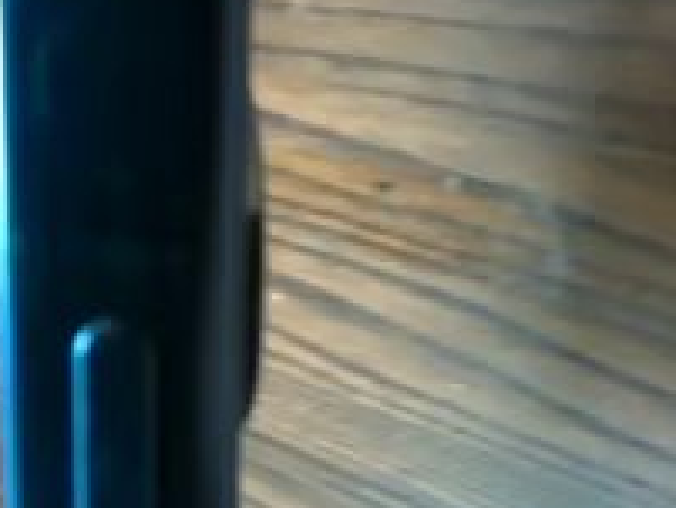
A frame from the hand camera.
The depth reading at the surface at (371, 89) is 20.2 cm.
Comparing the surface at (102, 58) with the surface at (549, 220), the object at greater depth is the surface at (549, 220).
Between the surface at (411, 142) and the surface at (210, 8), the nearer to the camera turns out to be the surface at (210, 8).
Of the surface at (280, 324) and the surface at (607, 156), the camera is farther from the surface at (280, 324).
